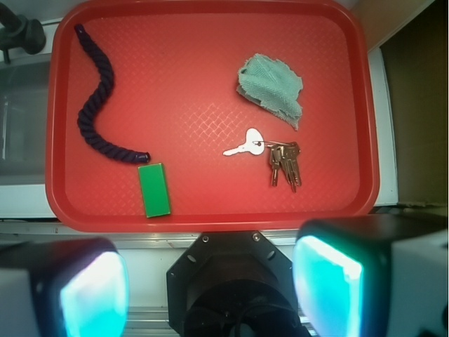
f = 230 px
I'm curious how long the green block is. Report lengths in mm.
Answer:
I'd say 62 mm.
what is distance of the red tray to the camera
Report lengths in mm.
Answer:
It's 296 mm away.
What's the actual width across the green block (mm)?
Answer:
Looks like 29 mm.
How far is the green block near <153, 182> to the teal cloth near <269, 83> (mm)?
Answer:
188 mm
